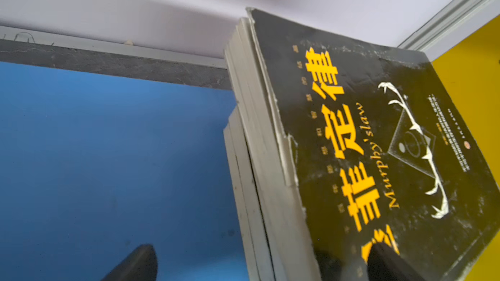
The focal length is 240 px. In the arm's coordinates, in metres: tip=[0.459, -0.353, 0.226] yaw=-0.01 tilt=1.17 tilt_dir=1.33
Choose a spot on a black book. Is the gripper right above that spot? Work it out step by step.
Black book: at (394, 139)
Going straight down, the gripper lands at: (203, 279)
Offset right in the image: about 0.088 m
Offset up in the image: about 0.067 m
Image right, in the arm's axes = (cos(yaw), sin(yaw)) = (cos(-0.01), sin(-0.01)) = (1.000, -0.010)
Image up, in the arm's axes = (-sin(yaw), cos(yaw)) = (0.010, 1.000)
Move = offset right * image right + offset up * image up = 0.088 * (1.000, -0.010) + 0.067 * (0.010, 1.000) = (0.089, 0.066) m
Goal = tip + move = (0.459, -0.353) + (0.089, 0.066) = (0.548, -0.287) m
Distance to move = sqrt(0.089^2 + 0.066^2) = 0.111 m
Lined up (within 0.02 m)? 0.111 >= 0.02, so no
